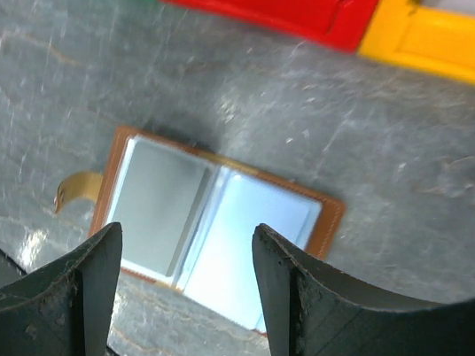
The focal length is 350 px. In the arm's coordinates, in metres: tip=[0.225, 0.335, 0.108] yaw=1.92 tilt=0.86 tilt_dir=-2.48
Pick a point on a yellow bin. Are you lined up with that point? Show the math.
Yellow bin: pixel (414, 34)
Where the gripper would land if lowered vertically: (231, 207)
Gap right in the image ≈ 0.093 m
Gap up in the image ≈ 0.085 m
Image right, in the arm's axes = (cos(yaw), sin(yaw)) = (cos(1.92), sin(1.92)) = (-0.342, 0.940)
Image up, in the arm's axes = (-sin(yaw), cos(yaw)) = (-0.940, -0.342)
Move = gap right · image right + gap up · image up = 0.093 · (-0.342, 0.940) + 0.085 · (-0.940, -0.342) = (-0.112, 0.058) m
Target = tip + move = (0.225, 0.335) + (-0.112, 0.058) = (0.113, 0.393) m
Length of the move = √((-0.112)² + 0.058²) = 0.126 m
Lined up (within 0.02 m)? 0.126 ≥ 0.02, so no
